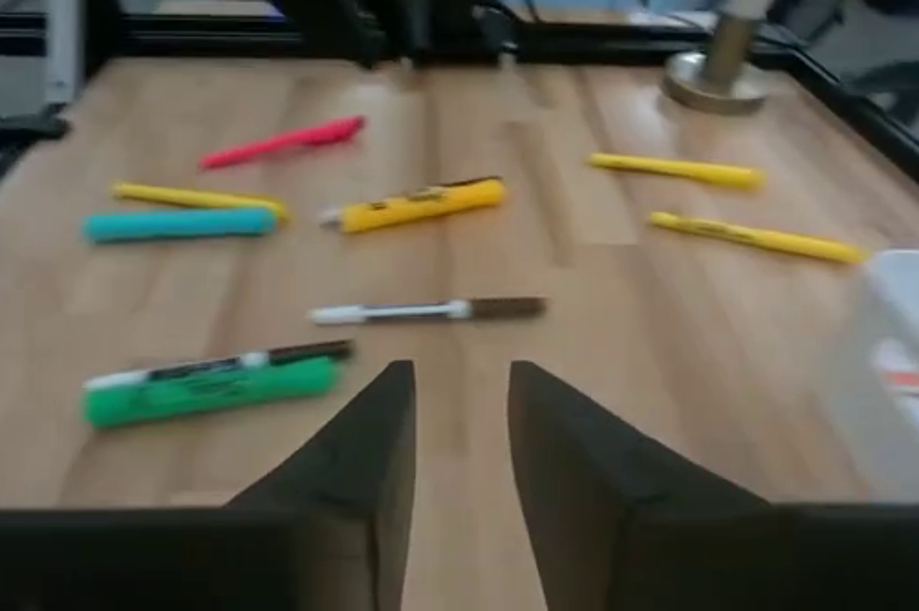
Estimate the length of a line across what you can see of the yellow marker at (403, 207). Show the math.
Real size ≈ 13.0 cm
Edges: (325, 223), (504, 187)
Apparent size = sqrt((504 - 325)^2 + (223 - 187)^2) = 183 px
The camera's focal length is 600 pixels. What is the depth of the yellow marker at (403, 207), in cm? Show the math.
Distance from the camera = focal length * real size / apparent size = 600 * 13.0 / 183 = 42.6 cm
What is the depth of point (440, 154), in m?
0.483
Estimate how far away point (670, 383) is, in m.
0.316
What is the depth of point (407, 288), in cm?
36.6
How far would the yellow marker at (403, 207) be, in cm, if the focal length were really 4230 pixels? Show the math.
Distance from the camera = focal length * real size / apparent size = 4230 * 13.0 / 183 = 300.5 cm
